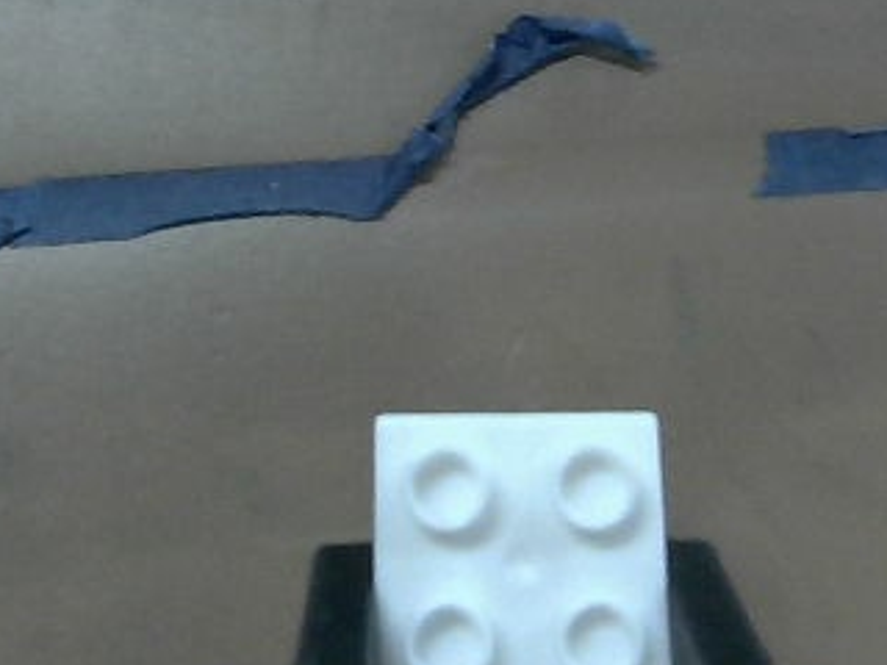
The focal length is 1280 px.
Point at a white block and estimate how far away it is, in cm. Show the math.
Pixel: (519, 522)
Edge pixels: (375, 566), (663, 566)
Size in pixels = 663 − 375 = 288 px
Real size ≈ 3.1 cm
Distance = focal length × real size / size in pixels = 1280 × 3.1 / 288 = 13.8 cm
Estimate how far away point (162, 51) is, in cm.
19.8
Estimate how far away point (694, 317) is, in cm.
18.9
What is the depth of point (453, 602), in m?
0.134
